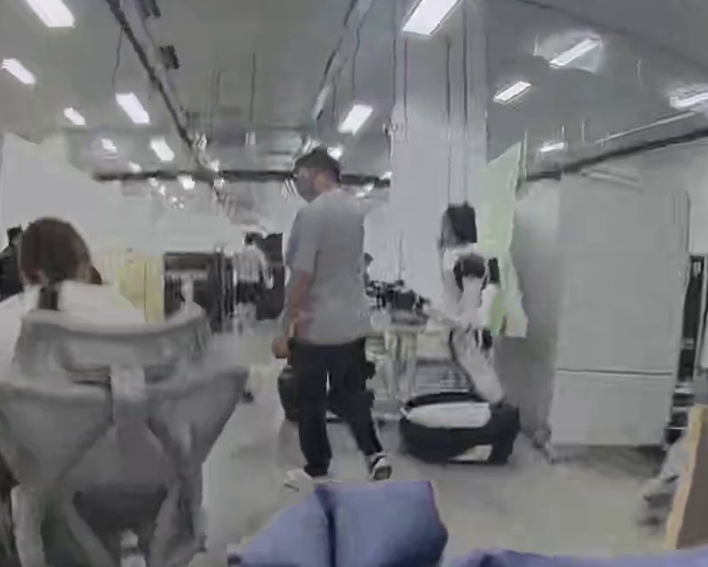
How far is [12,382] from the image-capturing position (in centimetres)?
68.4

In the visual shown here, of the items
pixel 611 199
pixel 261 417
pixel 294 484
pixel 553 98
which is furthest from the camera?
pixel 553 98

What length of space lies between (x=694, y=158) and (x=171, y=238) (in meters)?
7.668

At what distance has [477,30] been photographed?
559.5 centimetres

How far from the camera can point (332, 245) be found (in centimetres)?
222.2

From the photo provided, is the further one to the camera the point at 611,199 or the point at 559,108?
the point at 559,108

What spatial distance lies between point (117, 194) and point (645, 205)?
637.0 centimetres

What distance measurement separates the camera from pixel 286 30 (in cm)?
619.5

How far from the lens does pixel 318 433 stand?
2475 millimetres

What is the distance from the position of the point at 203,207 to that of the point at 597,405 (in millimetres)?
5735

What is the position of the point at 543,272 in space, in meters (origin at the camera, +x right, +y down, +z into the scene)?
(1.248, -0.102, 3.204)

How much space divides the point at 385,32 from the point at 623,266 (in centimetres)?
453.2

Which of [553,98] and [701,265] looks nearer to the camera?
[701,265]

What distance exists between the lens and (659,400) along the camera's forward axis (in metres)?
2.972

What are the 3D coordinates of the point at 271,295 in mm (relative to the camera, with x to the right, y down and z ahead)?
(-1144, 161, 6971)

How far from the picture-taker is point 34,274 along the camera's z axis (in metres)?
1.132

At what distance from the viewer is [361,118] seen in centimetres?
683.3

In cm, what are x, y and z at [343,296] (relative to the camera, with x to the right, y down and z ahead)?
(-4.8, 5.9, 228.0)

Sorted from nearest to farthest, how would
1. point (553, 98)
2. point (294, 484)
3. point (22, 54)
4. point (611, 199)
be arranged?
point (294, 484) < point (611, 199) < point (22, 54) < point (553, 98)

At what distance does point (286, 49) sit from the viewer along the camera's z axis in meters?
6.558

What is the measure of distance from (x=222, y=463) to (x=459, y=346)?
1.555m

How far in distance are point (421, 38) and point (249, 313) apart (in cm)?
423.6

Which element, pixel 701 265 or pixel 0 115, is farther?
pixel 0 115
